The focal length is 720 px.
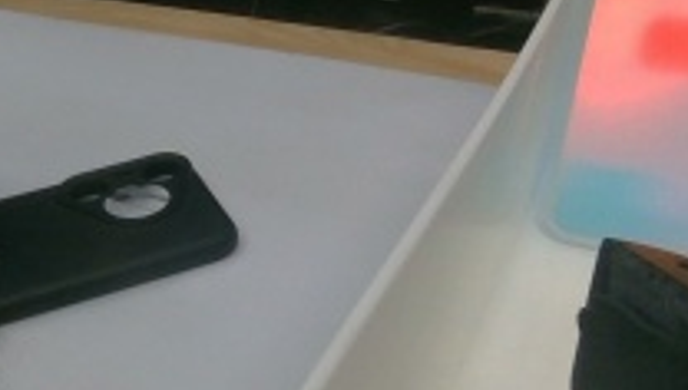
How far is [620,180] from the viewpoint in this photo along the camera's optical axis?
0.291m

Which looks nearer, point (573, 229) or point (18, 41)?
point (573, 229)

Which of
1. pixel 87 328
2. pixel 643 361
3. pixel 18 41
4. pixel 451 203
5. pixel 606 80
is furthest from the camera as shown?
pixel 18 41

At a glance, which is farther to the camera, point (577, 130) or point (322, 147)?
point (322, 147)

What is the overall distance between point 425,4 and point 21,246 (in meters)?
1.802

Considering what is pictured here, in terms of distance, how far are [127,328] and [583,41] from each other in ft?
0.659

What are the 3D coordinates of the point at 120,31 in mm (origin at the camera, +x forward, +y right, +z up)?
(506, -161, 119)

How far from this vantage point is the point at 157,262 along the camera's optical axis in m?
0.275

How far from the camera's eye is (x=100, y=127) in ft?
1.261

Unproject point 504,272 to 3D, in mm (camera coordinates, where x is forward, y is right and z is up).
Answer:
(277, 57, -29)

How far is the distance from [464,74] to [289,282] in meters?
0.249

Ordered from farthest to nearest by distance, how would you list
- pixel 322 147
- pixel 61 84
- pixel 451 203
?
pixel 61 84 → pixel 322 147 → pixel 451 203

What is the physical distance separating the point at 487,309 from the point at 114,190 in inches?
6.62

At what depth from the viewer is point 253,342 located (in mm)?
251

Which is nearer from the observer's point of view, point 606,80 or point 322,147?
point 606,80

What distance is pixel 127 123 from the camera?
0.387 metres

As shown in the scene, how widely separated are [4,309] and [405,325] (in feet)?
0.558

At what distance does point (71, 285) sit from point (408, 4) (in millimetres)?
1899

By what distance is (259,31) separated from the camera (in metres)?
0.554

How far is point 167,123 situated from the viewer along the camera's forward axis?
38.7 cm

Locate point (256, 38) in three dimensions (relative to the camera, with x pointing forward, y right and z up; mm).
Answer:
(540, -67, 117)

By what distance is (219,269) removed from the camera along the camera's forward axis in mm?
285

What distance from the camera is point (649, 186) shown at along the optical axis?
28.9 centimetres
